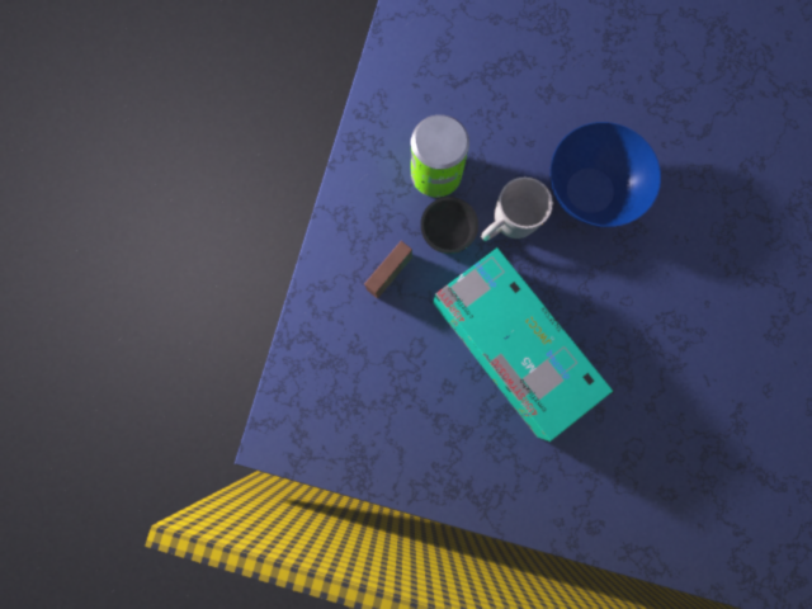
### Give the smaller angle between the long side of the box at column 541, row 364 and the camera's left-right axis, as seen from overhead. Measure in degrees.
roughly 53°

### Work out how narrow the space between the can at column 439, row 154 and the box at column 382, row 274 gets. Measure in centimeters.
roughly 8.7 centimetres

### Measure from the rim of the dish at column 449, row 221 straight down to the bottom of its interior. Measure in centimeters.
roughly 2.1 centimetres

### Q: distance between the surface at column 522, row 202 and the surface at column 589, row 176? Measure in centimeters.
roughly 10.6 centimetres

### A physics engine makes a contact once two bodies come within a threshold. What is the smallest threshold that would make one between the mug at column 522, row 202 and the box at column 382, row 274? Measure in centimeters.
roughly 9.7 centimetres

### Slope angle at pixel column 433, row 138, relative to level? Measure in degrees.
roughly 0°

